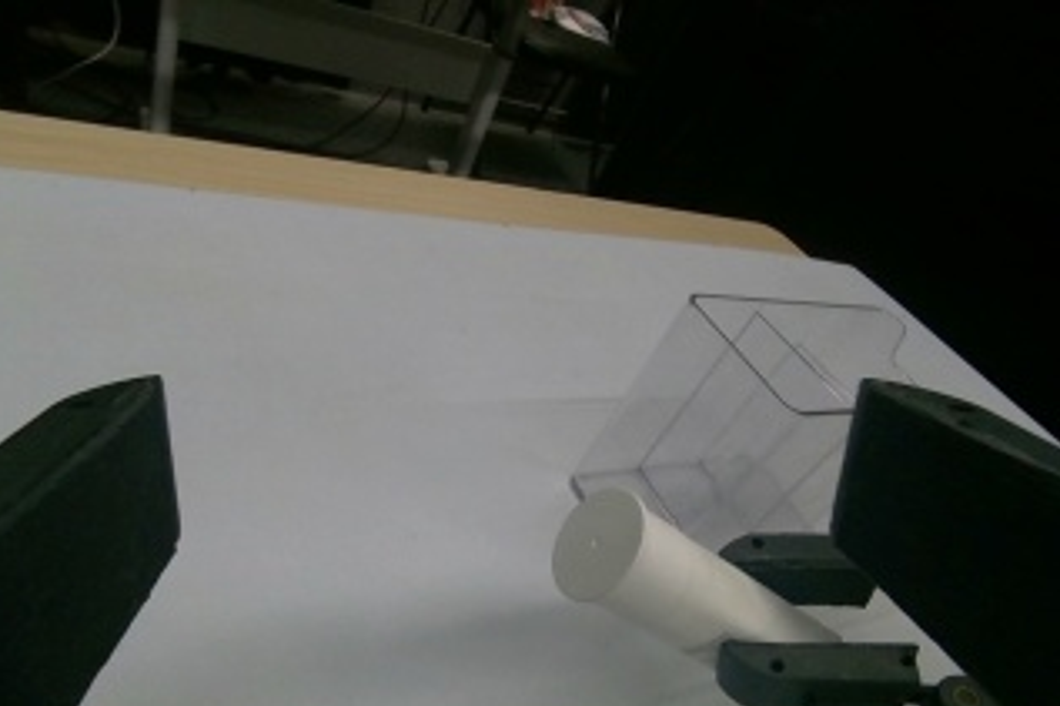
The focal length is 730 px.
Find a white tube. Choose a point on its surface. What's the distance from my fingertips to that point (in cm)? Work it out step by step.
Where the fingertips would meet: at (523, 414), depth ≈ 11.2 cm
White tube: at (633, 567), depth ≈ 14.9 cm
Ahead = object depth − fingertip depth = 14.9 − 11.2 = 3.7 cm
Right of the fingertips ≈ 2.6 cm
Down from the fingertips ≈ 3.2 cm
Distance = √(ahead² + right² + down²) = √(3.7² + 2.6² + 3.2²) = 5.5 cm
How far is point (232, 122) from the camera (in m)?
1.821
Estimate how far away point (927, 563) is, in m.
0.085
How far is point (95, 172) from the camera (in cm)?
39.7
